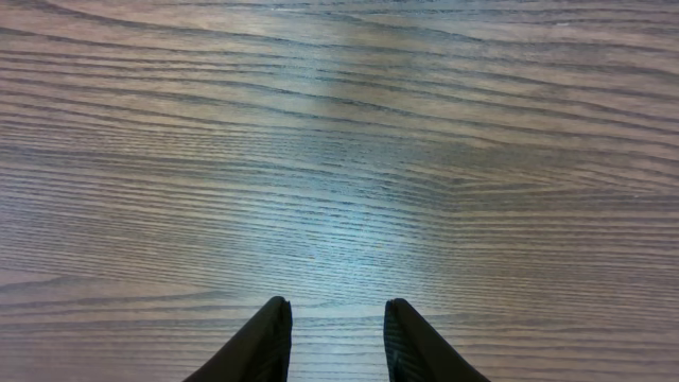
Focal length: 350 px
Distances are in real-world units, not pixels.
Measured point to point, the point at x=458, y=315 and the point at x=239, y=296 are fourteen centimetres apart.
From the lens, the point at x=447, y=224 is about nineteen centimetres away.
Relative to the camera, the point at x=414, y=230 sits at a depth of nineteen centimetres.
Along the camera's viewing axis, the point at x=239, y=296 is twenty-two centimetres out.
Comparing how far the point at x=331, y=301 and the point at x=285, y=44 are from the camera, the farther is the point at x=331, y=301.
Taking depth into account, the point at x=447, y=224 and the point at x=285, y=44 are twelve centimetres apart.
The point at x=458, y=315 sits twenty-two centimetres from the camera.
